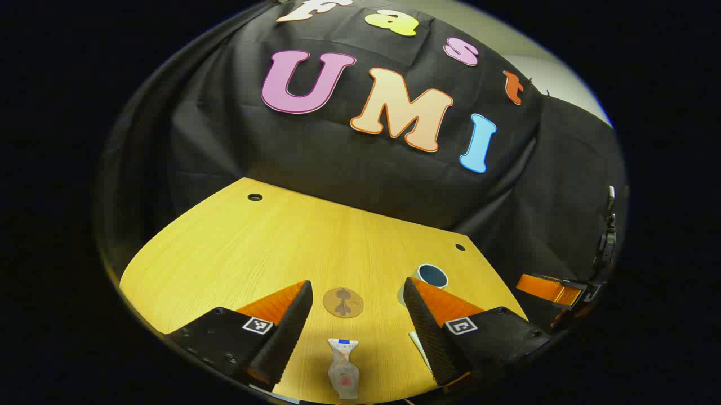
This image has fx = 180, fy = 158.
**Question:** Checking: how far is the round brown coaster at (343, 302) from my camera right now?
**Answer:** It's roughly 30.3 cm from the lens.

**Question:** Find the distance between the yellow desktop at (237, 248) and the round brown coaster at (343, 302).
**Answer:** Somewhere around 26.2 cm.

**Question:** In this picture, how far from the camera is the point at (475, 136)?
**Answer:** Approximately 58.3 cm.

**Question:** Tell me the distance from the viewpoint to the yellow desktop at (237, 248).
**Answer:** I'd say 32.0 cm.

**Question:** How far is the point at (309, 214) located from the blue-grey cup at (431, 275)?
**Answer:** That's roughly 40.4 cm.

